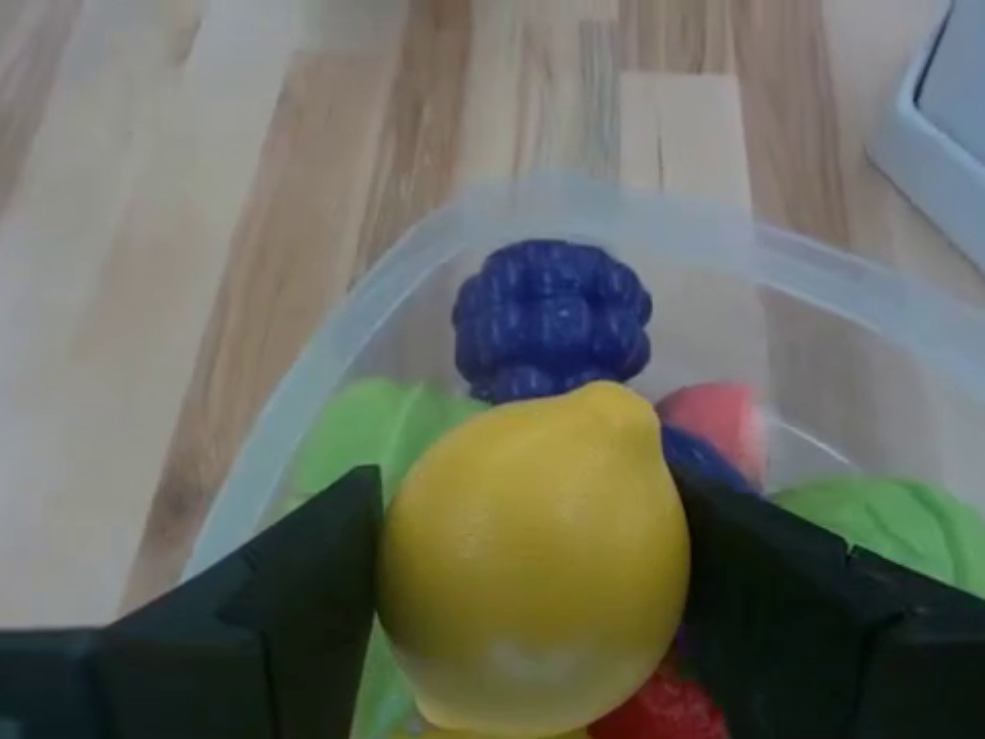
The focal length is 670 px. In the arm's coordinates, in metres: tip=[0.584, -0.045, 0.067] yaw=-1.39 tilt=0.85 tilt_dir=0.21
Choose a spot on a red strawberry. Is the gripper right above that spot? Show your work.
Red strawberry: at (672, 711)
Spot straight below the gripper: (522, 484)
Offset right in the image: about 0.029 m
Offset up in the image: about -0.033 m
Image right, in the arm's axes = (cos(yaw), sin(yaw)) = (cos(-1.39), sin(-1.39)) = (0.180, -0.984)
Image up, in the arm's axes = (-sin(yaw), cos(yaw)) = (0.984, 0.180)
Move = offset right * image right + offset up * image up = 0.029 * (0.180, -0.984) + (-0.033) * (0.984, 0.180) = (-0.027, -0.034) m
New position = tip + move = (0.584, -0.045) + (-0.027, -0.034) = (0.557, -0.079) m
Distance to move = sqrt((-0.027)^2 + (-0.034)^2) = 0.043 m
Lined up (within 0.02 m)? 0.043 >= 0.02, so no
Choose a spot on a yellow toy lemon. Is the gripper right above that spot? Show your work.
Yellow toy lemon: at (534, 530)
Spot straight below the gripper: (522, 484)
Offset right in the image: about 0.000 m
Offset up in the image: about -0.013 m
Image right, in the arm's axes = (cos(yaw), sin(yaw)) = (cos(-1.39), sin(-1.39)) = (0.180, -0.984)
Image up, in the arm's axes = (-sin(yaw), cos(yaw)) = (0.984, 0.180)
Move = offset right * image right + offset up * image up = 0.000 * (0.180, -0.984) + (-0.013) * (0.984, 0.180) = (-0.013, -0.002) m
New position = tip + move = (0.584, -0.045) + (-0.013, -0.002) = (0.571, -0.047) m
Distance to move = sqrt((-0.013)^2 + (-0.002)^2) = 0.013 m
Lined up (within 0.02 m)? 0.013 < 0.02, so yes
